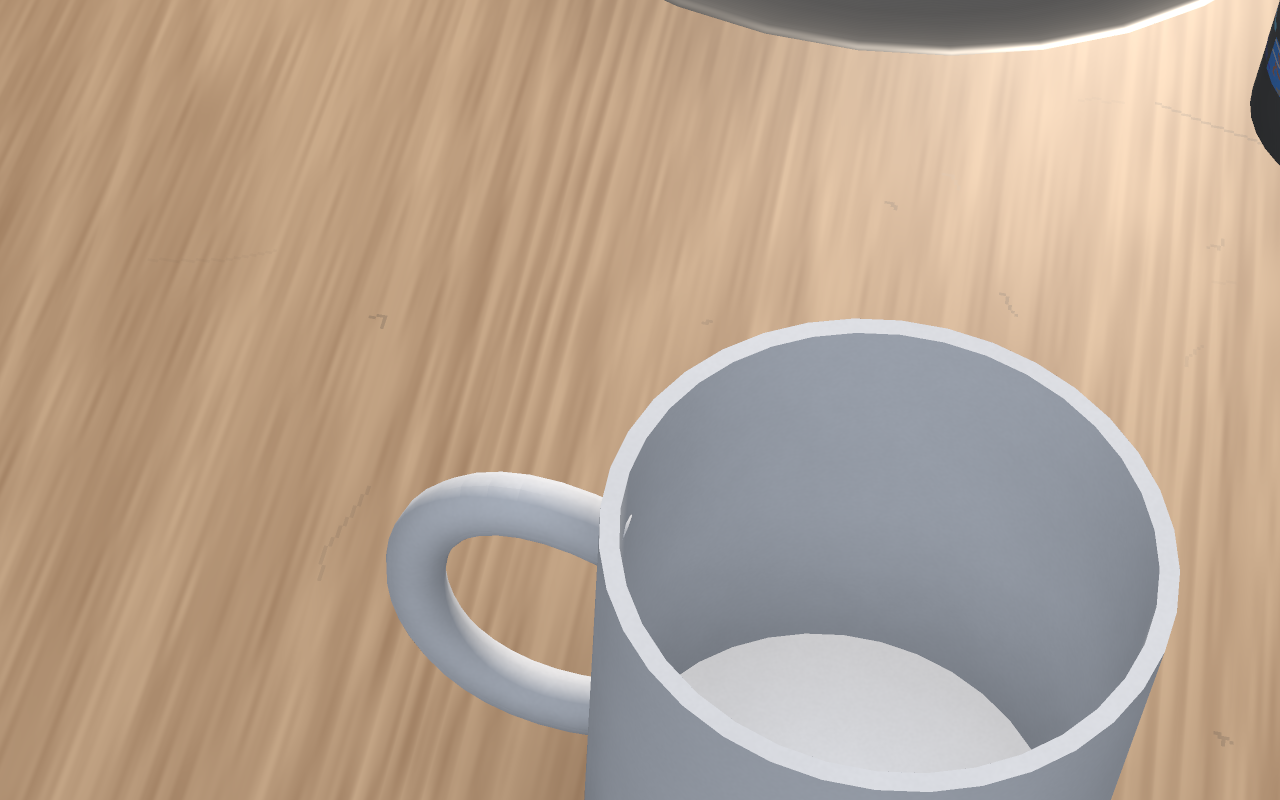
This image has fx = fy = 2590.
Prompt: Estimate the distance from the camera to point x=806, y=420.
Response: The camera is 16.7 inches from point x=806, y=420.

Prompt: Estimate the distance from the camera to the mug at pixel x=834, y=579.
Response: The camera is 18.1 inches from the mug at pixel x=834, y=579.

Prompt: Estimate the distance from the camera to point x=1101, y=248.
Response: The camera is 21.4 inches from point x=1101, y=248.

